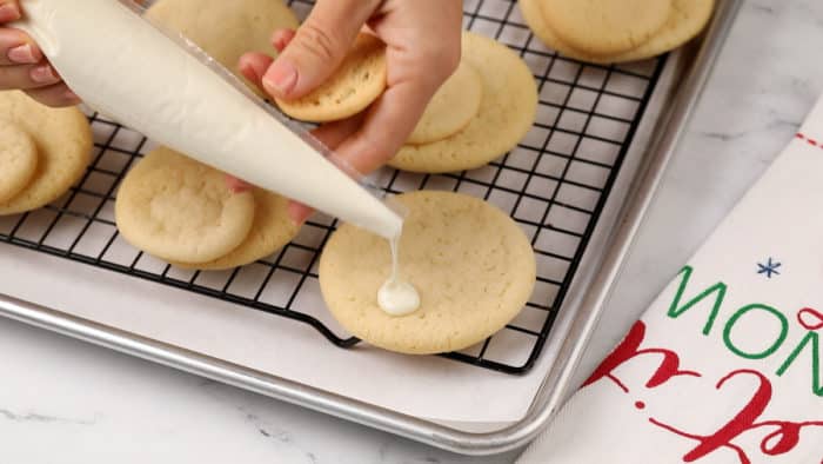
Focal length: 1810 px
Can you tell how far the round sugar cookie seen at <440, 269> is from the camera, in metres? 0.719 metres
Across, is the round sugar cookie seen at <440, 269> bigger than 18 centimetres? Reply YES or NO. NO
